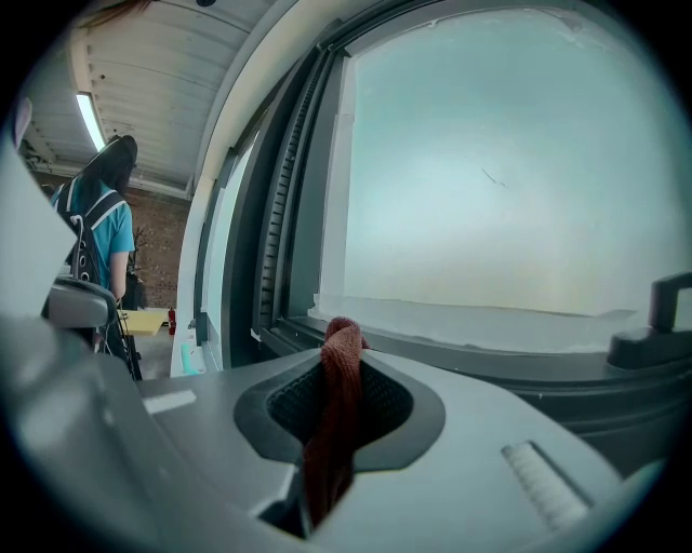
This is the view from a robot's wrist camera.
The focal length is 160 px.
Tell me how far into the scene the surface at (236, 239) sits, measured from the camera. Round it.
20cm
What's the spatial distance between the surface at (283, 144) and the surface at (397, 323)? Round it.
30cm
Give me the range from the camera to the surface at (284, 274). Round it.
21cm
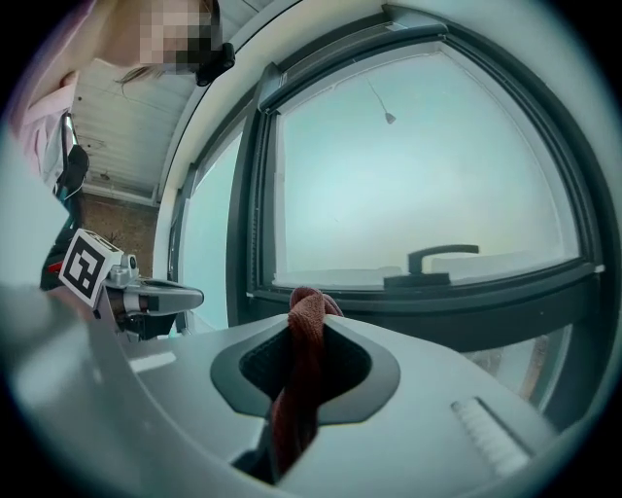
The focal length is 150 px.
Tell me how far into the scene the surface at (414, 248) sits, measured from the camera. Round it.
25cm
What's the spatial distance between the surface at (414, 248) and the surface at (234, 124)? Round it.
159cm
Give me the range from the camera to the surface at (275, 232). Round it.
48cm
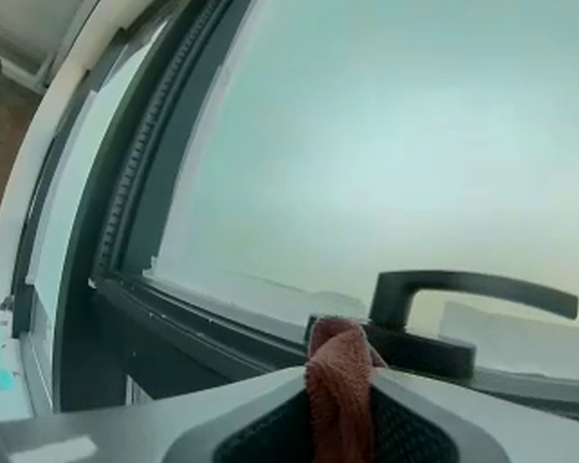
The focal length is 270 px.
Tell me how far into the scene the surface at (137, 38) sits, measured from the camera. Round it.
158cm
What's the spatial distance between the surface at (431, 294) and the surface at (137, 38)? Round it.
226cm
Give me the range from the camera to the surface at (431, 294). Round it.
18cm
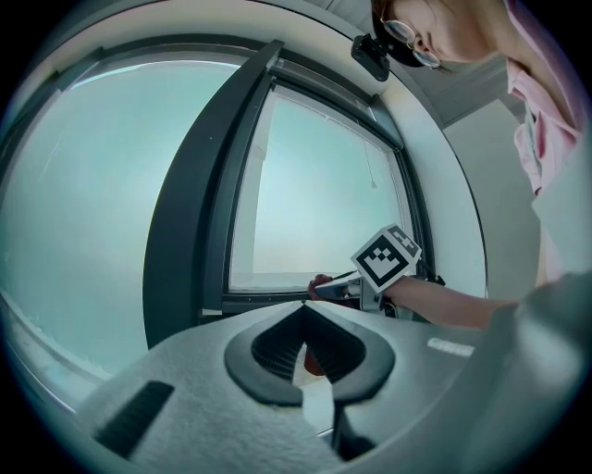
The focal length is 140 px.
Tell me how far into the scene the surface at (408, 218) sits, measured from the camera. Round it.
62cm
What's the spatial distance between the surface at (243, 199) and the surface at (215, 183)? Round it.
11cm
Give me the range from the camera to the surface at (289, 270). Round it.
34cm
